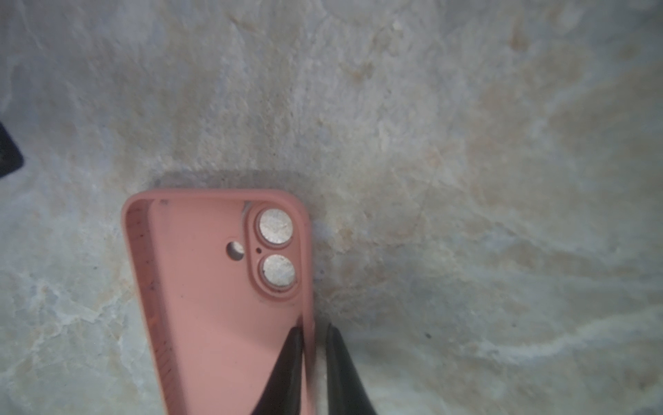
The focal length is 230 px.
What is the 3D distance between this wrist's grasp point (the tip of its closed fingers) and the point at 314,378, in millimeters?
20

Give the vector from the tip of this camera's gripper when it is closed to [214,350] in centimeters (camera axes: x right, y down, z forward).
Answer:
(-4.5, 1.2, 1.4)

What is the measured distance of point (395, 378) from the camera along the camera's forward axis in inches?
3.83

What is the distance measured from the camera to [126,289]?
11.2 centimetres

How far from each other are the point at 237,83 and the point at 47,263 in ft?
0.436

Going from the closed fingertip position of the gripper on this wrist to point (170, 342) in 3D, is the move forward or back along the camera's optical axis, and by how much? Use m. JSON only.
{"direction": "forward", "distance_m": 0.018}

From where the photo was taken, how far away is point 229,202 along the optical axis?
0.089 m

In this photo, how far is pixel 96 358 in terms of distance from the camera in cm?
12.8

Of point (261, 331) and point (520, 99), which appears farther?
point (261, 331)

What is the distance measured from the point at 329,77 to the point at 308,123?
1.5 centimetres

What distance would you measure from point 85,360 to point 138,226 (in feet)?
0.323

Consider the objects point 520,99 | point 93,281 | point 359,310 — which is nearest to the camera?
point 520,99

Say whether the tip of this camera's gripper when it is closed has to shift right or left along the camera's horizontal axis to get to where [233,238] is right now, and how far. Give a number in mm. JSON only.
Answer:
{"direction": "left", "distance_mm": 31}

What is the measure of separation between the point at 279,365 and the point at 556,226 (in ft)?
0.318

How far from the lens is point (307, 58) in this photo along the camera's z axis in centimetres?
7.5

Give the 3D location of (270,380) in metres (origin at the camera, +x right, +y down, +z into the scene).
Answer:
(-0.013, 0.046, 0.067)

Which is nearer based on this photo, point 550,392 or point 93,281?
point 550,392

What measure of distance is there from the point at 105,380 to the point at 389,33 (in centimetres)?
20.8

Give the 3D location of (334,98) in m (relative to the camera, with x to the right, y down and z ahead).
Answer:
(0.007, -0.034, 0.076)

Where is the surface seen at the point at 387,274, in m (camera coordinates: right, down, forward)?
(0.028, 0.023, 0.087)

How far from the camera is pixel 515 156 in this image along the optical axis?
71 mm

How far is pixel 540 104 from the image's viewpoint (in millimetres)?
67

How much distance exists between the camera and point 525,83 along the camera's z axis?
67mm

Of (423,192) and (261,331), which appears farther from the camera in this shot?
(261,331)

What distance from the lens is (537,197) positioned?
0.240 feet

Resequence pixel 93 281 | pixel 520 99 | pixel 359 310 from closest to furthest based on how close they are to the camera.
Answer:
pixel 520 99
pixel 359 310
pixel 93 281
